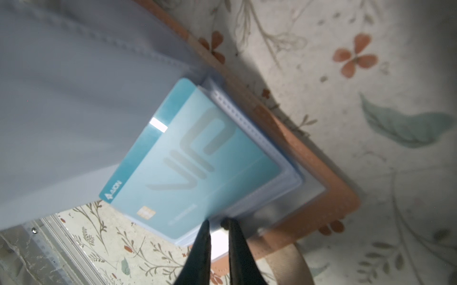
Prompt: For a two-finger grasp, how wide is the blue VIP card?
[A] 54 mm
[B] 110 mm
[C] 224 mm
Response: [A]

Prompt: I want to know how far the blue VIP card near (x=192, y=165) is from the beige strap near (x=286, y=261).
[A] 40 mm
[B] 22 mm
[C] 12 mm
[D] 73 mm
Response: [D]

